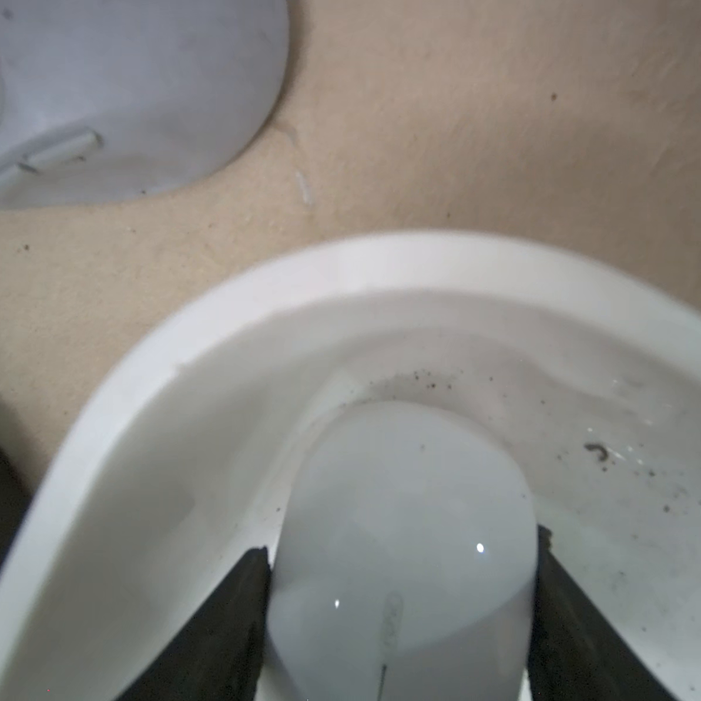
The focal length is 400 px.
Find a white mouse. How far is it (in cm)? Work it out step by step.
Pixel: (405, 562)
Endpoints: (278, 546), (535, 567)
Size in the image = sqrt((535 - 278)**2 + (567 - 546)**2) = 258 px
True size ~ 5.1 cm
Distance = focal length * true size / size in the image = 400 * 5.1 / 258 = 7.9 cm
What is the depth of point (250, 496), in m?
0.117
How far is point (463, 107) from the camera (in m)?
0.105
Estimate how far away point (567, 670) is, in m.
0.072
